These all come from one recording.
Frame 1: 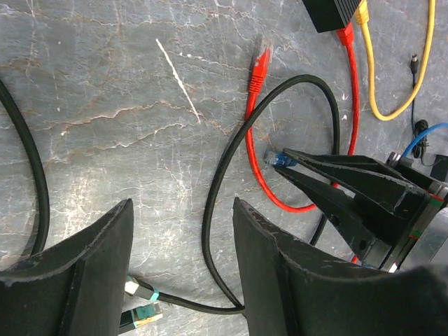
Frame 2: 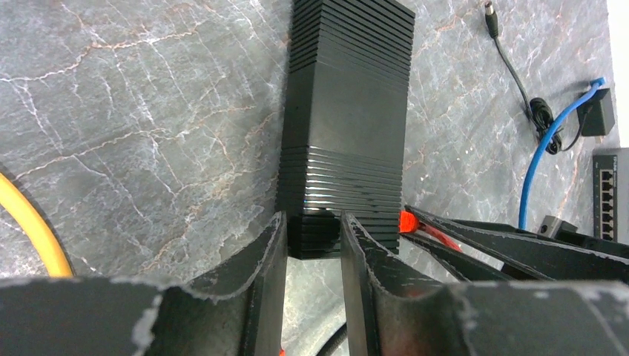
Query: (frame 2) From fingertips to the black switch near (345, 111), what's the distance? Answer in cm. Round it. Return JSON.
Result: {"answer_cm": 5}
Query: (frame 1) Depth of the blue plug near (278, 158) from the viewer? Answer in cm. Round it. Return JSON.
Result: {"answer_cm": 29}
